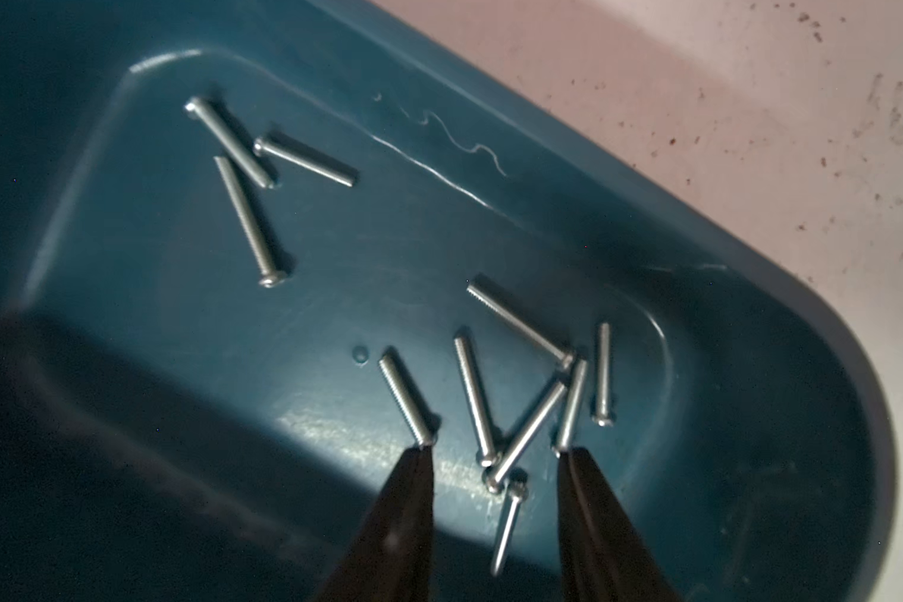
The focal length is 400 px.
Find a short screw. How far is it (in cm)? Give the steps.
Pixel: (263, 147)
Edge pixels: (254, 142), (354, 178)
Apparent size = √((354 − 254)² + (178 − 142)²) = 106 px
True size ≈ 3.4 cm
Distance from the camera = focal length × true size / apparent size = 400 × 3.4 / 106 = 12.8 cm
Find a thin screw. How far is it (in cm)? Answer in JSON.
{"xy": [270, 276], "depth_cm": 13.6}
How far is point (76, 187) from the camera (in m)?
0.133
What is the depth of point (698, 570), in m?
0.116
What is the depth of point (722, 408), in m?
0.128
